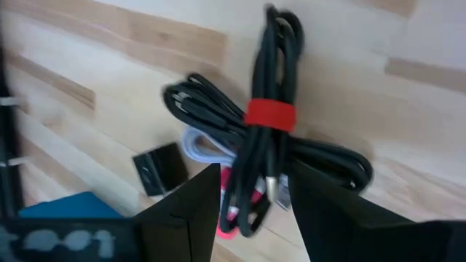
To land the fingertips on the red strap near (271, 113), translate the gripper 0.8 cm to the right, 2.5 cm up and 1.8 cm forward.
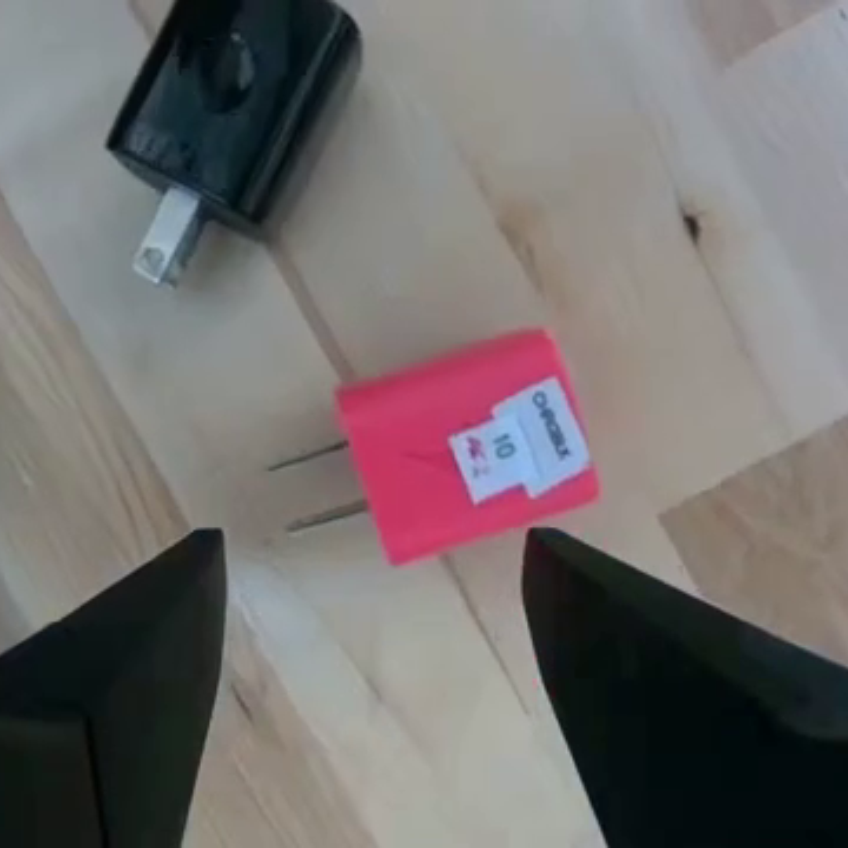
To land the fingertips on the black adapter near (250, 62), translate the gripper 2.0 cm to the left, 7.0 cm up and 4.3 cm forward.
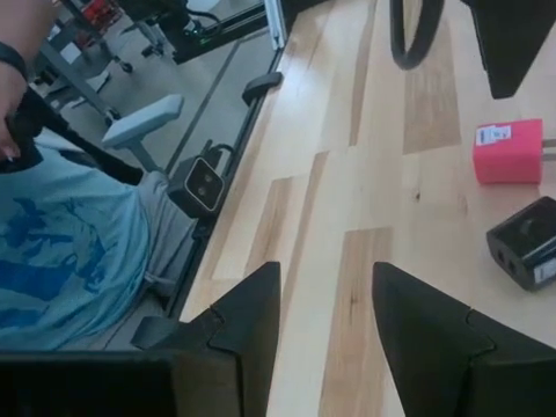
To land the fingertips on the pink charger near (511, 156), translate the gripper 12.8 cm to the right, 0.5 cm up and 13.8 cm forward.
